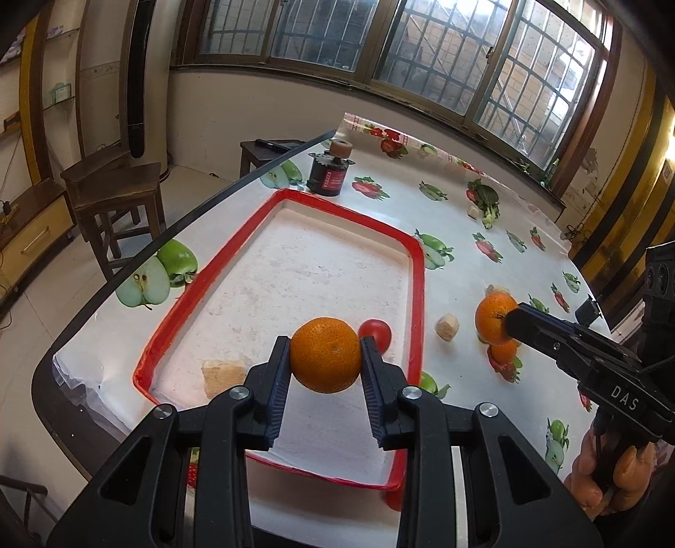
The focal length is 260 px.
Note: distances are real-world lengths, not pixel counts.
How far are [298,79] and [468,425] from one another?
159.4 cm

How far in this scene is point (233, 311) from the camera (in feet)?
0.745

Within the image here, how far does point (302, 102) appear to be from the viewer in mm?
1237

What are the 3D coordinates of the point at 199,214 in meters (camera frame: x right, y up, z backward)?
(-0.147, 0.073, -0.275)

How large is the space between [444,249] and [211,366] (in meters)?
0.376

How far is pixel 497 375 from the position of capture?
9.77 inches

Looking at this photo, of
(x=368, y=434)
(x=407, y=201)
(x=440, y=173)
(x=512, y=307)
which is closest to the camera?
(x=512, y=307)

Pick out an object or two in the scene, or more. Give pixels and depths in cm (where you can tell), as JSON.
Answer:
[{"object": "red tomato", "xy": [377, 332]}, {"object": "red tray", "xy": [417, 269], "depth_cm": 31.0}, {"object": "beige block", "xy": [223, 374], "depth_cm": 16.0}]

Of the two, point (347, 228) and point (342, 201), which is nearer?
point (347, 228)

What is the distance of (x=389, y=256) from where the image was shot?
33.9 cm

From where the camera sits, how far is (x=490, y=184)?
0.586 meters

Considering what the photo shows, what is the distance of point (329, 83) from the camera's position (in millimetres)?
1122

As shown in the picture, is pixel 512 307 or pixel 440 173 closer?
pixel 512 307

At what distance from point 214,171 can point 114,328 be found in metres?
1.887

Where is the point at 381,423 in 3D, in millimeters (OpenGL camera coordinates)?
(18, -46, -70)

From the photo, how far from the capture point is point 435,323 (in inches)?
11.10

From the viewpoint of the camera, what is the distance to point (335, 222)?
35.1 centimetres

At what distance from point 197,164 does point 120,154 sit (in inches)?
33.13
